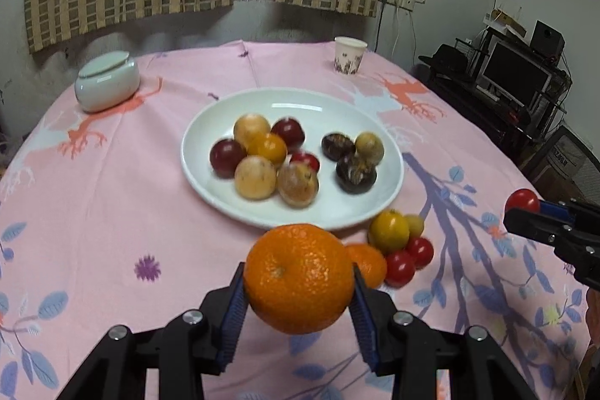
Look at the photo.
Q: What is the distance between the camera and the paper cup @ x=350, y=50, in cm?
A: ~48 centimeters
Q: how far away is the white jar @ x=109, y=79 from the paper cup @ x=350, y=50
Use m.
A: ~0.47 meters
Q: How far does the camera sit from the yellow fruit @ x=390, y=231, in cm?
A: ~22 centimeters
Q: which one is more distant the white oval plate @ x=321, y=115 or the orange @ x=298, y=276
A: the white oval plate
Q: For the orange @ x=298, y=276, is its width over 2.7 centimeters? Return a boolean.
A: true
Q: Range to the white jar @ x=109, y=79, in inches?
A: ~13 inches
